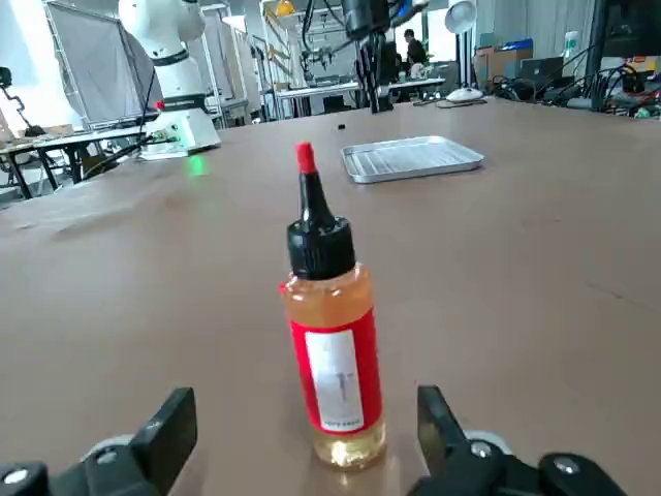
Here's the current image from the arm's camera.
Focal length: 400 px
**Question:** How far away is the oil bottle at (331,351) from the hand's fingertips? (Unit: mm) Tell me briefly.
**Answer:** The oil bottle at (331,351) sits 26 millimeters from the gripper's fingertips.

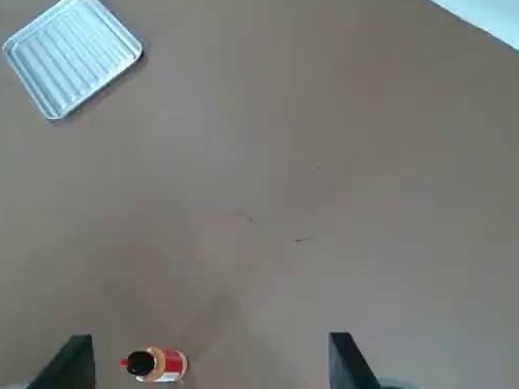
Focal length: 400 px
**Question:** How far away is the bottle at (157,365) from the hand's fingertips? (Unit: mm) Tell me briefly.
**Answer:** The bottle at (157,365) sits 266 millimeters from the gripper's fingertips.

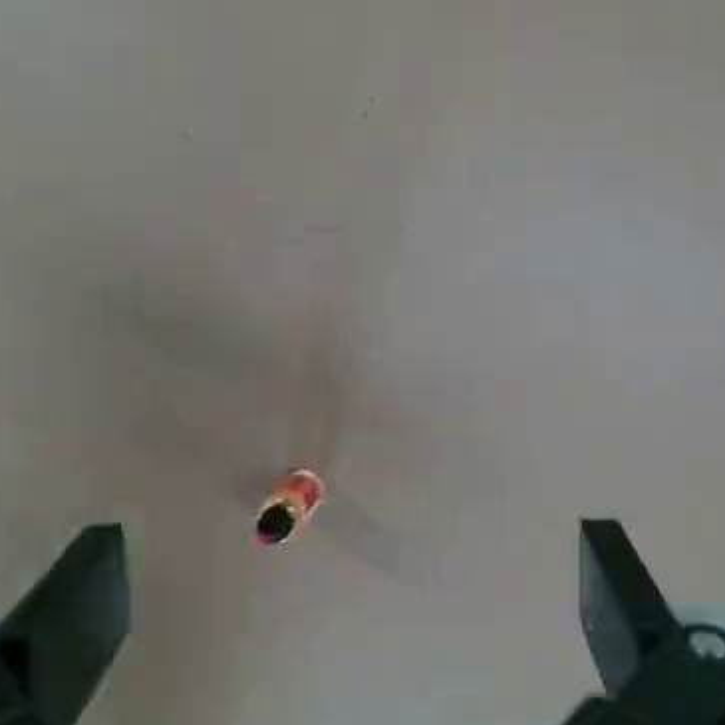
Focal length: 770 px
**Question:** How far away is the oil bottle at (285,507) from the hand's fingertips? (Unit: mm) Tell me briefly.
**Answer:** The oil bottle at (285,507) sits 389 millimeters from the gripper's fingertips.

